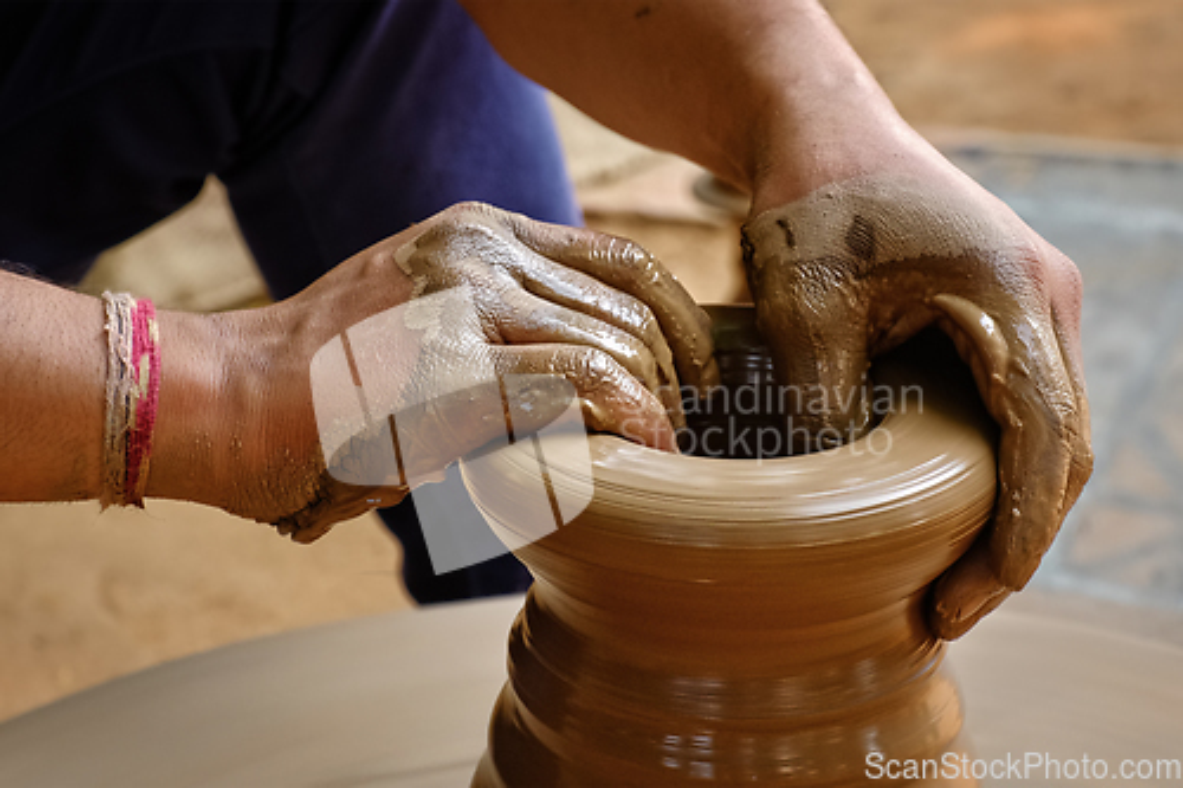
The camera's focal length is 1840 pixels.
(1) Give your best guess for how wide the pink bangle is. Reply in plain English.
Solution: My estimate is 16 mm.
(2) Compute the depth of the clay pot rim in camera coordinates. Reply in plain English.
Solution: 520 mm or so.
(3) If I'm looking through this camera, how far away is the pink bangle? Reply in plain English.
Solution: About 576 mm.
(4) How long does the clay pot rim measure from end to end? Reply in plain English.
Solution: About 147 mm.
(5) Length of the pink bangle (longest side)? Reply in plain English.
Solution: 65 mm, roughly.
